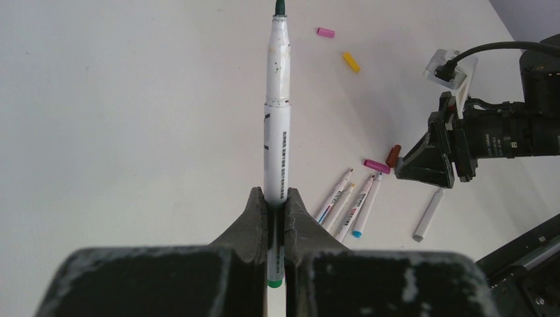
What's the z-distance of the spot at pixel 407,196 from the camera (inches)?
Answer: It's 17.7 in away.
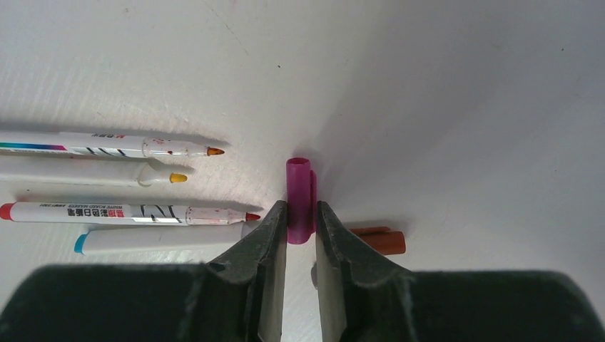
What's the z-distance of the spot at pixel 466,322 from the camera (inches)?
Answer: It's 1.2 in away.
